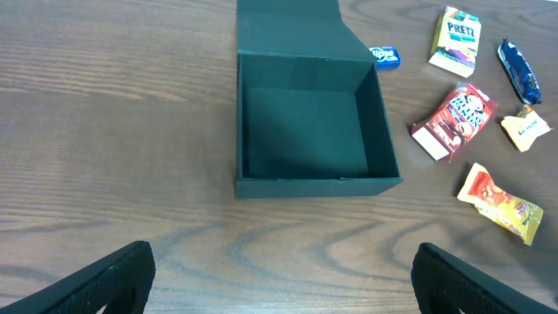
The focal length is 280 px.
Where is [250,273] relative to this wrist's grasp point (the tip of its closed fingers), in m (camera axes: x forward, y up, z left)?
(0.256, -0.110, 0.037)

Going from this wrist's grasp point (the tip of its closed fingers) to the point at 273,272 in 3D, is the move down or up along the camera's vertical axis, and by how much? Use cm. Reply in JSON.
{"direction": "down", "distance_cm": 11.1}

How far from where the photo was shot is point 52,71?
0.413 m

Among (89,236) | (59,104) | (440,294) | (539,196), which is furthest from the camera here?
(539,196)

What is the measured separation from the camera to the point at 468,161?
463 millimetres

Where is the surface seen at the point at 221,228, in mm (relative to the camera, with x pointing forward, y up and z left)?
(366, -92, 76)

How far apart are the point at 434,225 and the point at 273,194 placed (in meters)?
0.244

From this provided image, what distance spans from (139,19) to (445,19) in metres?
0.569

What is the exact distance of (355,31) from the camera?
1.763 ft

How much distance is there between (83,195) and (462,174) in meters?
0.551

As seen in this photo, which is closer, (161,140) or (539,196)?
(161,140)

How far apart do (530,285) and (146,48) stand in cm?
67.6

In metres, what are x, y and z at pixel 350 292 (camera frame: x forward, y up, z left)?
(0.360, -0.172, -0.088)

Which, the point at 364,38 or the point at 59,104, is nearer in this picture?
the point at 59,104

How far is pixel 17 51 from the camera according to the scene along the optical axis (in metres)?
0.416

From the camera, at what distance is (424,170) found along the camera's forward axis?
444 mm

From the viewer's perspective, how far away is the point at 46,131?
37.9 cm

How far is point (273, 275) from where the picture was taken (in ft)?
1.162

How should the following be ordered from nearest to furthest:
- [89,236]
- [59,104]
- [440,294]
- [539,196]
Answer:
[440,294] < [89,236] < [59,104] < [539,196]

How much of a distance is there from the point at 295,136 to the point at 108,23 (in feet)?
1.179

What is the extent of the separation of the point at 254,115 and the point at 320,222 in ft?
0.610

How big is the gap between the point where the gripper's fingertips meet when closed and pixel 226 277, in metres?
0.282

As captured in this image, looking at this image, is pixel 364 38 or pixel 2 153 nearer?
pixel 2 153

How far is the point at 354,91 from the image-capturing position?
0.469 metres

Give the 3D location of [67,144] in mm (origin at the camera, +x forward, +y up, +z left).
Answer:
(376, 18, 287)

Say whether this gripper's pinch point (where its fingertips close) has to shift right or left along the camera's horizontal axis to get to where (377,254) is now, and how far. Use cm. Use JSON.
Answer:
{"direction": "right", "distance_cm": 13.2}

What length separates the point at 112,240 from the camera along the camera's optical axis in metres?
0.342
